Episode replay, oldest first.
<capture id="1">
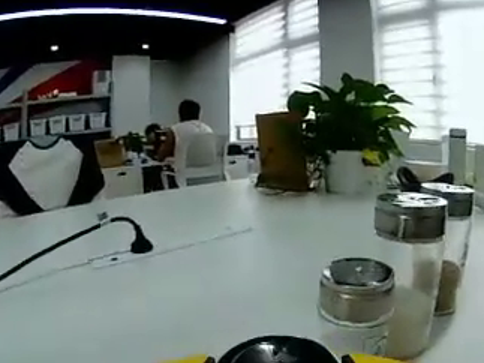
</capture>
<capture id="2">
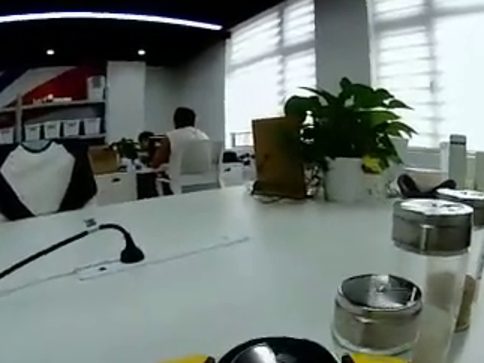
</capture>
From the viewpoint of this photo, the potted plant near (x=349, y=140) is 84.9 centimeters away.
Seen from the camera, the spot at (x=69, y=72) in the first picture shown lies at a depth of 432.8 centimeters.
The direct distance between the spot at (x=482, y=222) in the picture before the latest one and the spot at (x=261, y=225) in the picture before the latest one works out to 47.5 centimeters.
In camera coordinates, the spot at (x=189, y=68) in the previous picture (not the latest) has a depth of 534.6 centimeters.
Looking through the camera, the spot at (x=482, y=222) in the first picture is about 51.8 centimeters away.
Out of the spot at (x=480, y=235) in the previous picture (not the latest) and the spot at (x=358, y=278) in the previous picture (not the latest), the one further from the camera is the spot at (x=480, y=235) in the previous picture (not the latest).
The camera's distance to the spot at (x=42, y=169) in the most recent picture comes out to 101.8 centimeters.
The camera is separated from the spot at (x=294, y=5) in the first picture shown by 322.4 centimeters.
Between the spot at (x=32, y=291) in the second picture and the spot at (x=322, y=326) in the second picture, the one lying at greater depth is the spot at (x=32, y=291) in the second picture.
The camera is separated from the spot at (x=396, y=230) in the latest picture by 17.2 centimeters.
